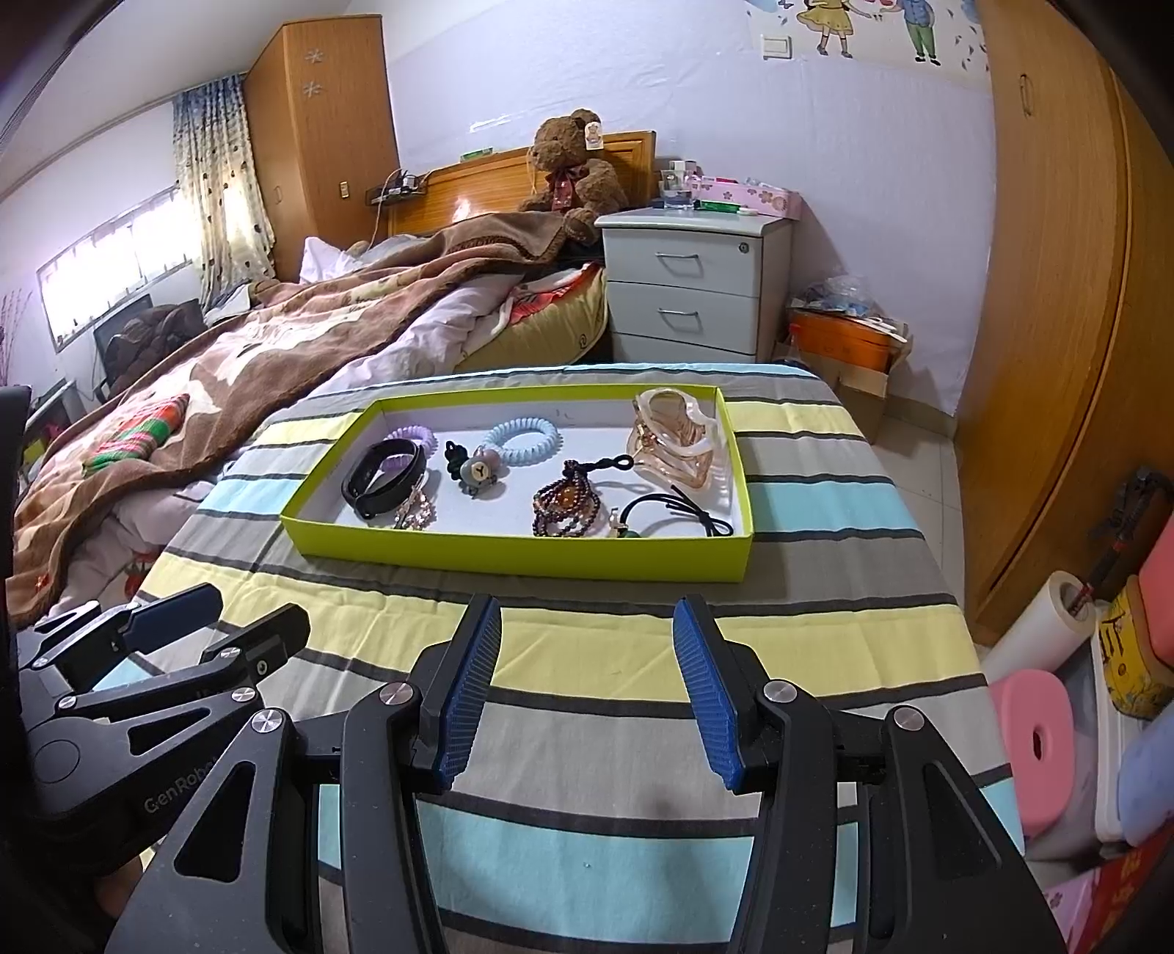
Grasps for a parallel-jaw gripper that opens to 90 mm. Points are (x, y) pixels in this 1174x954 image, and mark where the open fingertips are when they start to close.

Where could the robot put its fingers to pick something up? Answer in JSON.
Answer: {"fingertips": [[465, 443], [498, 501]]}

